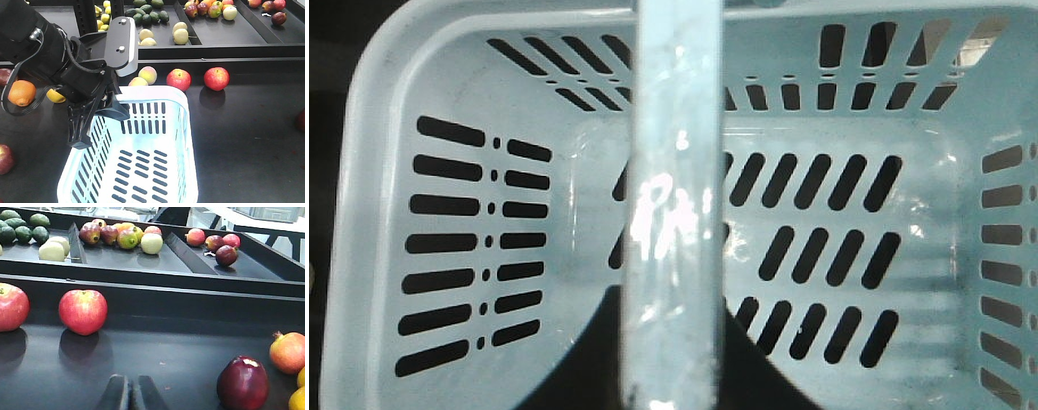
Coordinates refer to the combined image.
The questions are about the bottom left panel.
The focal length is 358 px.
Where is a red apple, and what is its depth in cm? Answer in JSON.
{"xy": [1, 307], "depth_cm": 66.1}
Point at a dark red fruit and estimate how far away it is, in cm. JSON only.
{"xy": [243, 383], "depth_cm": 53.4}
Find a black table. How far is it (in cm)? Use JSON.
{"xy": [30, 389], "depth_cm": 55.6}
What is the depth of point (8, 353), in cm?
64.1
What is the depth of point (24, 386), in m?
0.562
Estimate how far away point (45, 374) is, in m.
0.596
